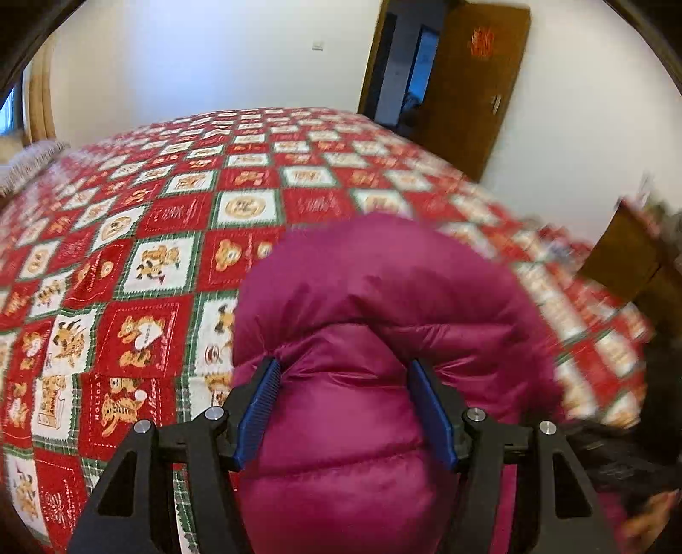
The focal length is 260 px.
how far away is the spot at pixel (453,132) from the camera in this shot
[cm] Number only. Answer: 192.7
how far away is the spot at pixel (342,387) from the camera in this shot
[cm] Number only. Answer: 10.8
how far away is the spot at pixel (478,283) from the camera in this shot
[cm] Number only. Answer: 12.2
how far away is the spot at pixel (333,378) from the camera in this shot
[cm] Number only. Answer: 11.0
how far away is the spot at pixel (141,405) from the camera in this shot
[cm] Number only. Answer: 13.3
how far away is the spot at pixel (528,107) from the camera in this shot
[cm] Number only. Answer: 122.2
